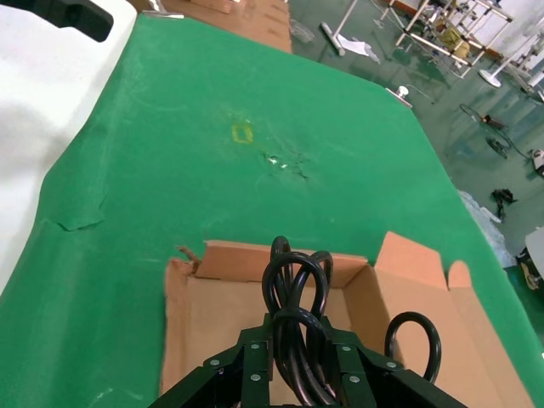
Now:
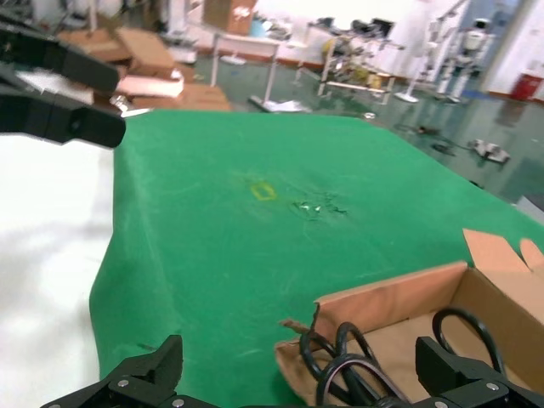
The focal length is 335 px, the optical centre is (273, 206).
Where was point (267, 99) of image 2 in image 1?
[338, 32]
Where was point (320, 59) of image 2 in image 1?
[415, 4]
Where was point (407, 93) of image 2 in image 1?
[493, 74]
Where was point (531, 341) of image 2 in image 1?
[379, 338]
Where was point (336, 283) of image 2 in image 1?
[256, 235]
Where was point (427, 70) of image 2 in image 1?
[530, 54]
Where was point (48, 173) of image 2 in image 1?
[56, 54]
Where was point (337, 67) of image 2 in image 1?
[431, 19]
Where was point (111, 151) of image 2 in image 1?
[123, 50]
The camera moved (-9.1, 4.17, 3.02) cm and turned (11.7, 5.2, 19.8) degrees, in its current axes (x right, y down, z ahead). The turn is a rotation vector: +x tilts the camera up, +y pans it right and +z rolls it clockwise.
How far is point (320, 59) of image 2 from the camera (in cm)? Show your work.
Match in image 1: (415, 4)
Lens distortion: small
Corrected for the turn = (415, 4) rotated by (-11.7, -5.2, -19.8) degrees = (313, 65)
Disparity in x = 313 - 320 = -7 px, too small to triangulate
Depth ~ 508.8 cm
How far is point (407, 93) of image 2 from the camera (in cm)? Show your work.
Match in image 1: (493, 74)
Lens distortion: small
Corrected for the turn = (493, 74) rotated by (-11.7, -5.2, -19.8) degrees = (399, 98)
Disparity in x = 399 - 407 = -8 px, too small to triangulate
Depth ~ 526.1 cm
